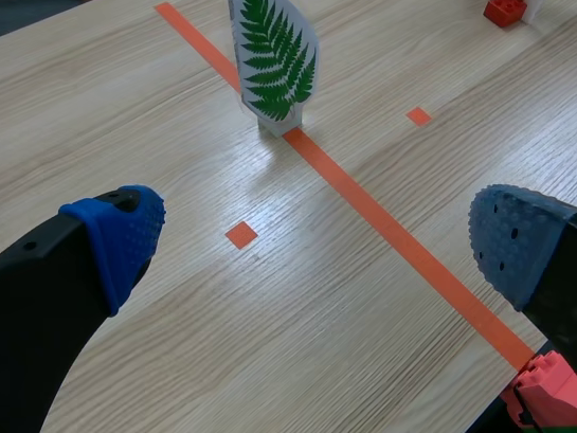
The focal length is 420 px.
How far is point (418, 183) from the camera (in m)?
0.378
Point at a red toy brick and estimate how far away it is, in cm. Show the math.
Pixel: (505, 10)
Opposite edges: (491, 0), (519, 18)
Size in pixels = sqrt((519 - 491)^2 + (18 - 0)^2) = 33 px
True size ≈ 4.1 cm
Distance from the camera = focal length * true size / size in pixels = 420 * 4.1 / 33 = 52.2 cm
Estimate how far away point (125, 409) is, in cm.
28.1
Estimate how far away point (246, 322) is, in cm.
31.2
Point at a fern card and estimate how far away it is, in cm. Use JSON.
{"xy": [274, 38], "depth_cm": 33.7}
